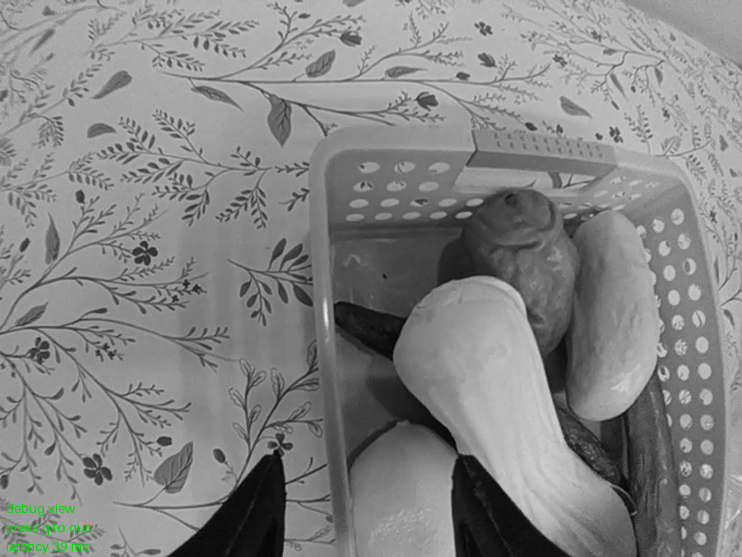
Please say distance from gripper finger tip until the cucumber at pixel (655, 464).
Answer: 0.190 metres
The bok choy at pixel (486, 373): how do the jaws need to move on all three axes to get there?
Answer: 0.039 metres to the right; 0.003 metres up; 0.037 metres forward
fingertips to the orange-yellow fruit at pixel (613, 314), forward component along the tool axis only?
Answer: 0.084 metres
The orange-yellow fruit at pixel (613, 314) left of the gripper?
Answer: no
